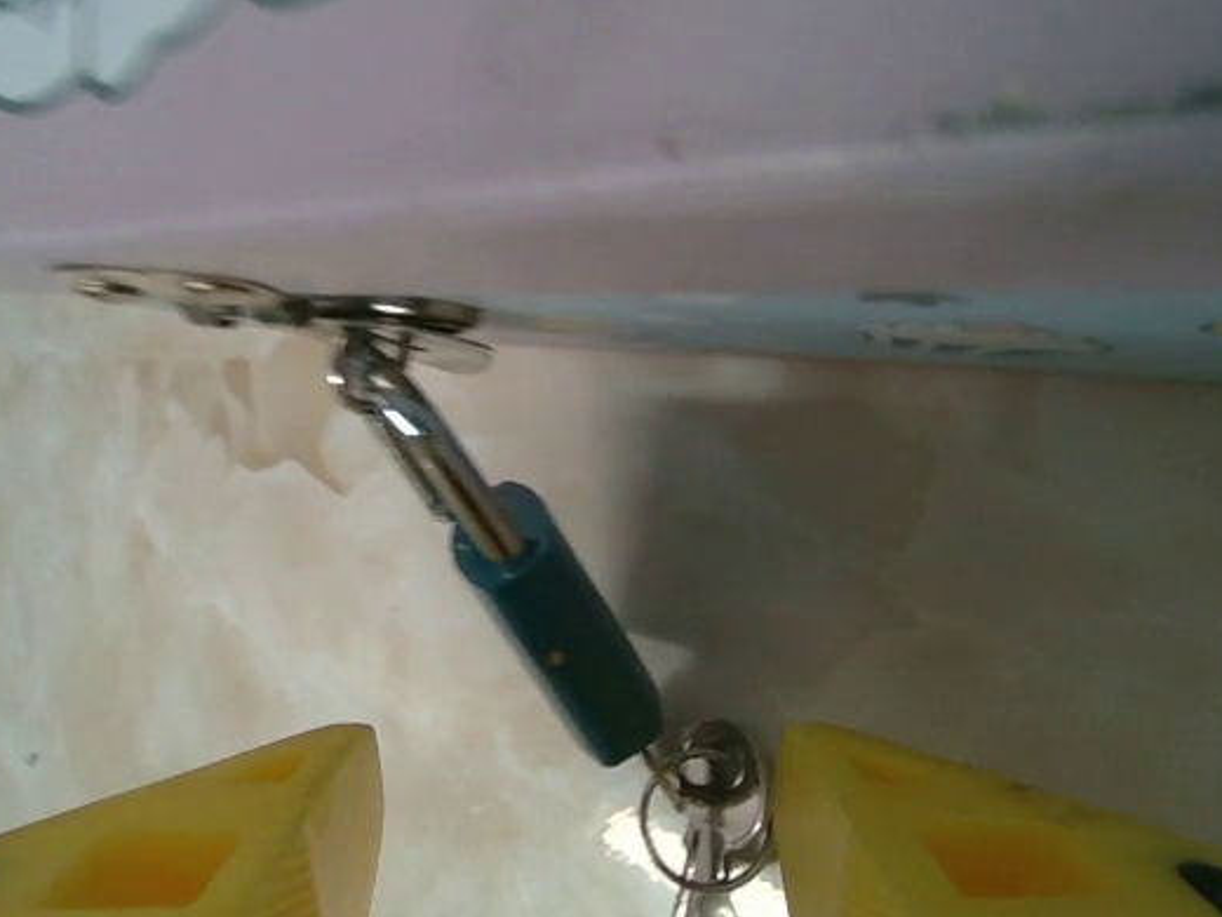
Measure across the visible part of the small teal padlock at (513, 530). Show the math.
Real size ~ 1.0 cm
Edges: (461, 567), (546, 508)
Apparent size = sqrt((546 - 461)**2 + (567 - 508)**2) = 103 px
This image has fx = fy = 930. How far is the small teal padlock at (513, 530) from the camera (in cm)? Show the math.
Depth = focal length * real size / apparent size = 930 * 1.0 / 103 = 9.0 cm
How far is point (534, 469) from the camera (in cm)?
12.9
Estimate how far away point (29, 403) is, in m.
0.24
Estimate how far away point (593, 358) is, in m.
0.12
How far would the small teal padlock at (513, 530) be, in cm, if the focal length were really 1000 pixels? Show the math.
Depth = focal length * real size / apparent size = 1000 * 1.0 / 103 = 9.7 cm
